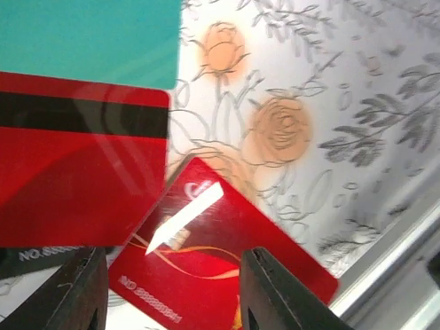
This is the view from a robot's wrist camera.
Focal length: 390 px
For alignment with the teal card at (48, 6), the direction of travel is left.
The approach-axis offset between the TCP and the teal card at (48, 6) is 6 cm.
